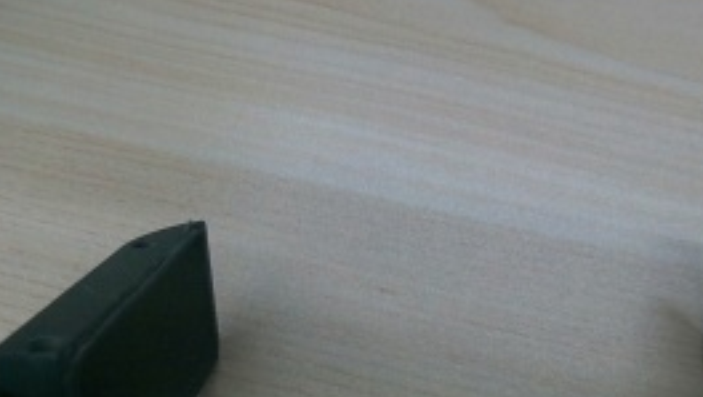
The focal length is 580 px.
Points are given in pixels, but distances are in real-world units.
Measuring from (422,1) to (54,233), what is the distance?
9.5 centimetres

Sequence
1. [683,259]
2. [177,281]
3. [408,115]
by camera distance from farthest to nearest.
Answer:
[408,115] > [683,259] > [177,281]

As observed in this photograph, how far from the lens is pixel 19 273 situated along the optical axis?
4.51 inches

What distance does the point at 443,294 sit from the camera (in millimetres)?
104

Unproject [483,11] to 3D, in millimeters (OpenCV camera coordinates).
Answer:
(32, -45, 137)

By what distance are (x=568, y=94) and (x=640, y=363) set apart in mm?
59

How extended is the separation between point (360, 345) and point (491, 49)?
0.07 metres

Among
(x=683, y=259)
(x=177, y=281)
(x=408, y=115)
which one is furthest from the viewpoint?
(x=408, y=115)

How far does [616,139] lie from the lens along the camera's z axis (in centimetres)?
11.6

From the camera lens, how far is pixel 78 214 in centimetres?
12.0

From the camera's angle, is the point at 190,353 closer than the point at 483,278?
Yes

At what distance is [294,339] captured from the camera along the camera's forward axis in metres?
0.10

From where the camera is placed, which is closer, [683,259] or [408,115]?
[683,259]

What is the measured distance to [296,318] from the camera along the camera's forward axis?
0.10m

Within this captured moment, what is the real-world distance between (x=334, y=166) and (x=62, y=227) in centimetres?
5.4

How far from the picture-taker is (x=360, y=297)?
106 millimetres

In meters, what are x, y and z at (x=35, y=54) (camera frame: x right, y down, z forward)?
(-0.072, -0.033, 0.142)

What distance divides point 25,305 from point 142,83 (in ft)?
0.17

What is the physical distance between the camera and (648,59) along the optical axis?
12.6 centimetres

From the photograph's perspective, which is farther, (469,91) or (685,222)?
(469,91)

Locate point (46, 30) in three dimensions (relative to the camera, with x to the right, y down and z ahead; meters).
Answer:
(-0.072, -0.040, 0.146)

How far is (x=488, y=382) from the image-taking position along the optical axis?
0.10 m

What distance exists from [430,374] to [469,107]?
0.06 metres
